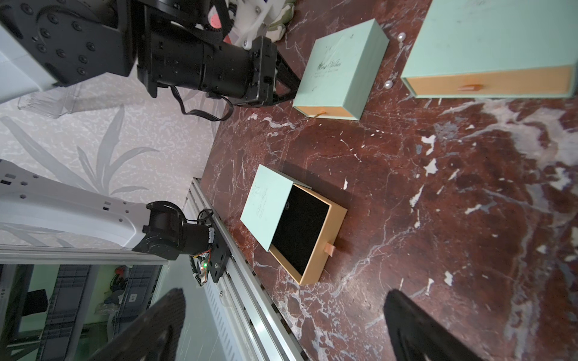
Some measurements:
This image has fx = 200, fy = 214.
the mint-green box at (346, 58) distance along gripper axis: 202 millimeters
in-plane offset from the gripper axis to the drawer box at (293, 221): 13 millimeters to the right, 71 millimeters down
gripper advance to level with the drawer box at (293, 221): 150 millimeters
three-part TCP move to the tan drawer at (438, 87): 127 millimeters to the right, 78 millimeters up, 120 millimeters forward
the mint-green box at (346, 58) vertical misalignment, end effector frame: 102 millimeters up
